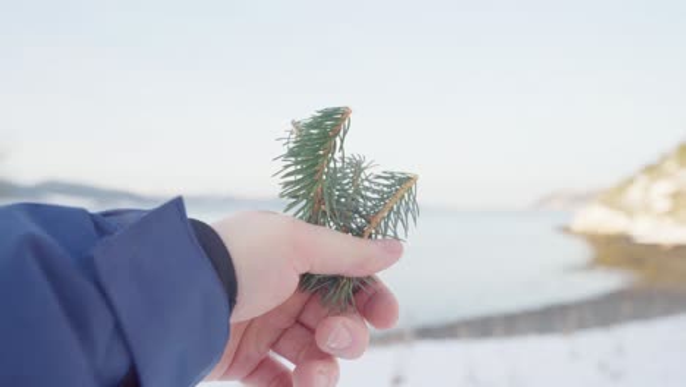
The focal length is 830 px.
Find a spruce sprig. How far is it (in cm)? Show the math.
Pixel: (342, 195)
Edge pixels: (317, 112), (370, 283)
Span in the image = √((370 − 317)² + (283 − 112)²) = 179 px
Physical span ≈ 10.5 cm
Distance from the camera = focal length × physical span ÷ span in the image = 830 × 10.5 ÷ 179 = 48.7 cm
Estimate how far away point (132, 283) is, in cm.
39.0
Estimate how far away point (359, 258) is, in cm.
47.8
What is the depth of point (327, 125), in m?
0.475
